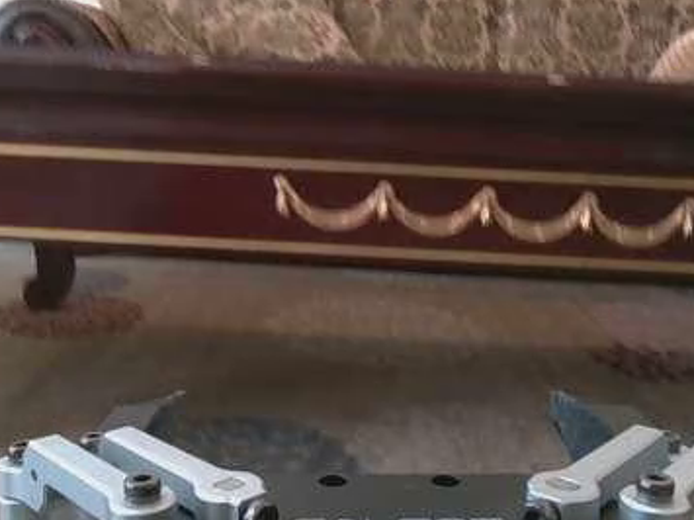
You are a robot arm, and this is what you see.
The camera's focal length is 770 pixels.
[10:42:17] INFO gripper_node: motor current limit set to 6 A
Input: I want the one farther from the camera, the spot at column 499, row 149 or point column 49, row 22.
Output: Point column 49, row 22
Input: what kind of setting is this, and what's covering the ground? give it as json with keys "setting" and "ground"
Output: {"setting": "indoors, with ornate furniture", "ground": "patterned carpet or rug"}
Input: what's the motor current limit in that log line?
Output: 6 A
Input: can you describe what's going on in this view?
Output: the camera is looking at a dark reddish-brown piece of furniture with gold lines and draped gold trim along its side. patterned fabric shows behind it, and there's a patterned carpet or rug underneath. parts of a metal gripper stick into the bottom of the frame.
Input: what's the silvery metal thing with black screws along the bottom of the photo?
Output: it looks like part of the robot's own gripper.
